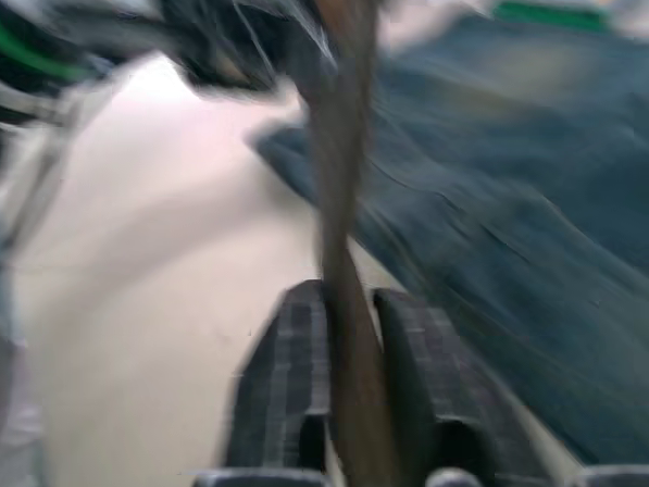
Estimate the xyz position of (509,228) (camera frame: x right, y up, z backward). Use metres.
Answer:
(0.116, 0.009, -0.267)

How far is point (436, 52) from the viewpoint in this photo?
46.6 centimetres

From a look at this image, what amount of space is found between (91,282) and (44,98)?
13.4 cm

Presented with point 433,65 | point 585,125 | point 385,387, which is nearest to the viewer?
point 385,387

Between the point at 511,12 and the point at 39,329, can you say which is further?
the point at 511,12

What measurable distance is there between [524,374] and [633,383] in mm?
44

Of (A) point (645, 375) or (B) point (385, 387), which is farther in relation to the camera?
(A) point (645, 375)

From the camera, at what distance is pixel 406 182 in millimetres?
316

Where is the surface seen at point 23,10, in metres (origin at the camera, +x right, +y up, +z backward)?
(-0.149, 0.115, -0.208)

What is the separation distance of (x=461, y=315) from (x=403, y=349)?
172 mm

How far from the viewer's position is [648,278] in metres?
0.22

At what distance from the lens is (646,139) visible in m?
0.29

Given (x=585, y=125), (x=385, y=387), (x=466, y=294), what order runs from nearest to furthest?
(x=385, y=387), (x=466, y=294), (x=585, y=125)

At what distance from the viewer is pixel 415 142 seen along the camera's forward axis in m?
0.35

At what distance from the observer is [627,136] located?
0.30 m

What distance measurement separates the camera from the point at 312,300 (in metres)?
0.08

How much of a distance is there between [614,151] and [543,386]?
0.626 ft

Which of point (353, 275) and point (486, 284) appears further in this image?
point (486, 284)

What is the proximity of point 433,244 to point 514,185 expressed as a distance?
79 mm

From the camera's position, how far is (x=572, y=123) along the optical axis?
1.072 feet

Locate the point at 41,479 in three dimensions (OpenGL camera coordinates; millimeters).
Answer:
(-146, -122, -216)

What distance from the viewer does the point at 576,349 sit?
202 millimetres

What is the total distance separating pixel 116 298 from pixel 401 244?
0.20 meters
